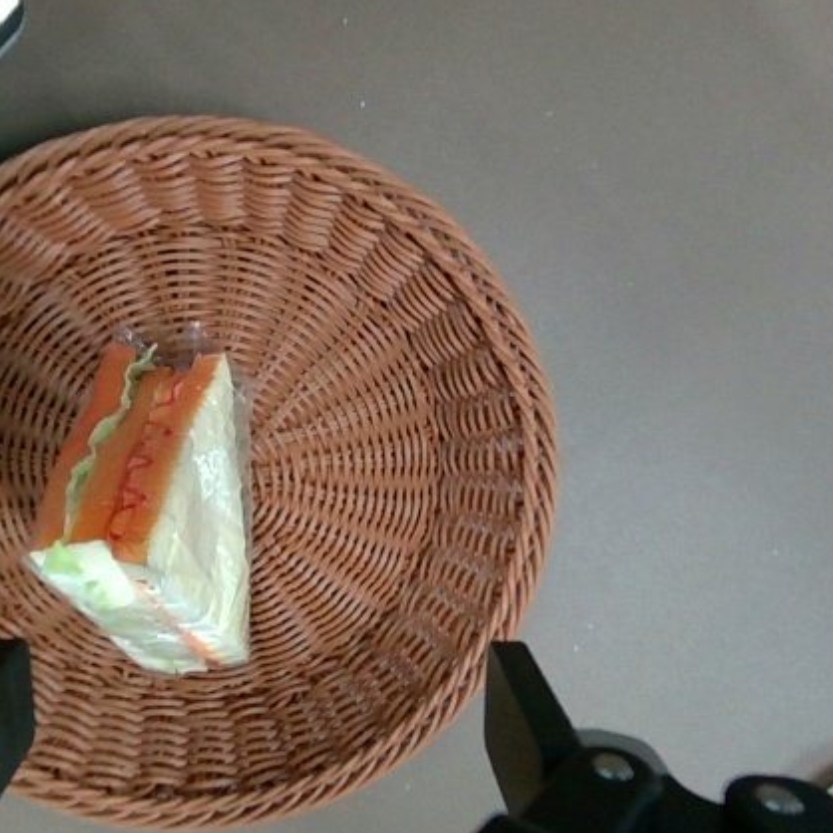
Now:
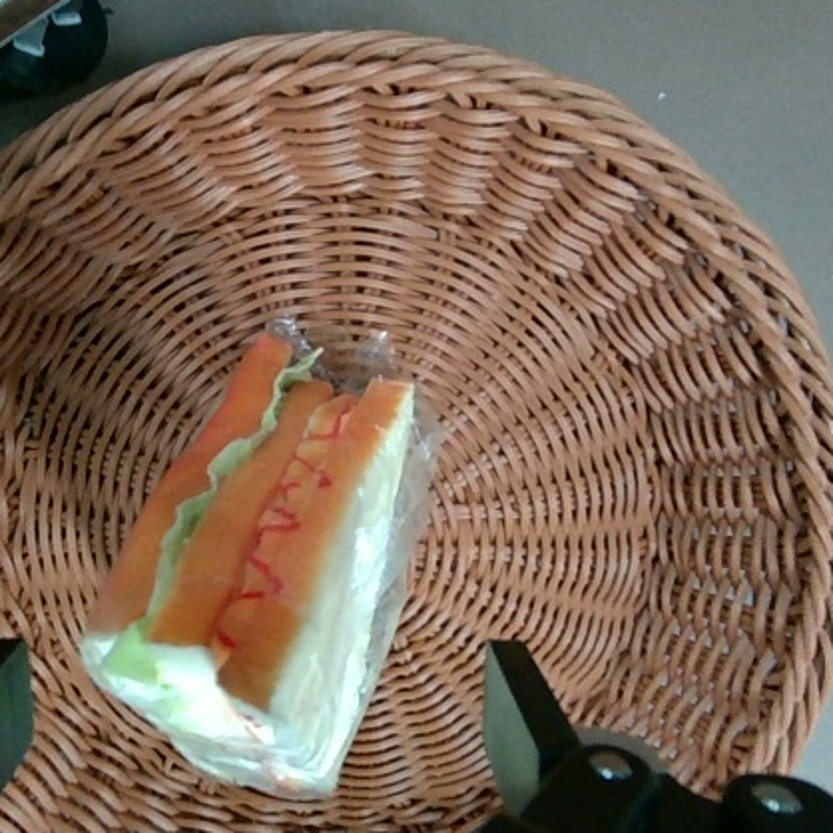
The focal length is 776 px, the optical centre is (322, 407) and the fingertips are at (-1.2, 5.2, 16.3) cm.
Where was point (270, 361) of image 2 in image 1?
[120, 361]
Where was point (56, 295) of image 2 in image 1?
out of view
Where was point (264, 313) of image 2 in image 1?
[109, 328]
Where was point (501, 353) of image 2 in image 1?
[287, 317]
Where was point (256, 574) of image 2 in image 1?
[129, 496]
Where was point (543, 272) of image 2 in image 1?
[305, 252]
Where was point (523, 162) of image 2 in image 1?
[258, 183]
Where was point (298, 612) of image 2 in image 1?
[157, 508]
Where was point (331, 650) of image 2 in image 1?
[193, 534]
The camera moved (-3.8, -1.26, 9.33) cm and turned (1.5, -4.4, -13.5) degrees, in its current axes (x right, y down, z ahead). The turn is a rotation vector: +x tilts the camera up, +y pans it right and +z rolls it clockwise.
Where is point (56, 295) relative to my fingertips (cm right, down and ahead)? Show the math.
Same point in image 1: out of view, so can't triangulate
Estimated depth ≈ 23.6 cm
Right of the camera = (x - centre x) · depth / focal length = (56 - 322) · 23.6 / 776 = -8.1 cm
Down from the camera = (y - centre y) · depth / focal length = (295 - 407) · 23.6 / 776 = -3.4 cm
From the fingertips = (right, down, depth) - fingertips = (-8.1, -3.4, 23.6) - (-1.2, 5.2, 16.3) = (-6.9, -8.6, 7.3) cm
Between the fingers? no
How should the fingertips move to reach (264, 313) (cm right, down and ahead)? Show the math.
Same point in image 1: (109, 328)
Lens distortion: small
Corrected for the turn = (109, 328) rotated by (-1.5, 4.4, 13.5) degrees = (193, 310)
Disparity in x = 193 - 264 = -71 px
Pixels from centre = 193 - 322 = -129 px
Depth = (focal length · move right - pixels from centre · move ahead) / disparity = (776 · (-3.8) - (-129) · 9.33) / (-71) = (-2948.8 - (-1203.57)) / (-71) = -1745.23 / (-71) = 24.6 cm
Right of the camera = (x - centre x) · depth / focal length = (264 - 322) · 24.6 / 776 = -1.8 cm
Down from the camera = (y - centre y) · depth / focal length = (313 - 407) · 24.6 / 776 = -3.0 cm
From the fingertips = (right, down, depth) - fingertips = (-1.8, -3.0, 24.6) - (-1.2, 5.2, 16.3) = (-0.6, -8.2, 8.3) cm
Between the fingers? no
